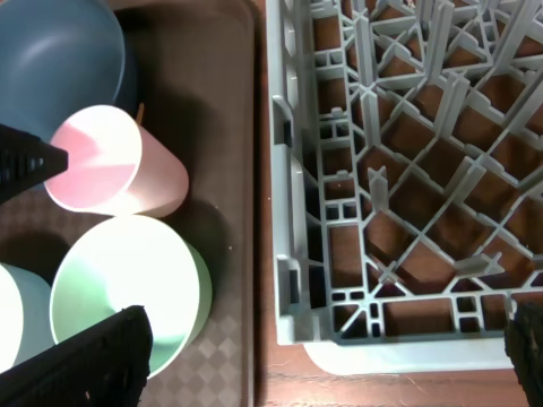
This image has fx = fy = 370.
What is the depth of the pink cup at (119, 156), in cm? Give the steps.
Real size ≈ 7.4 cm
Opposite edges: (114, 215), (123, 111)
Apparent size = sqrt((123 - 114)^2 + (215 - 111)^2) = 104 px
Distance from the camera = focal length * real size / apparent size = 370 * 7.4 / 104 = 26.3 cm
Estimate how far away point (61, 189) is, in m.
0.249
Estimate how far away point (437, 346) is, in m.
0.237
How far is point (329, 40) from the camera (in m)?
0.327
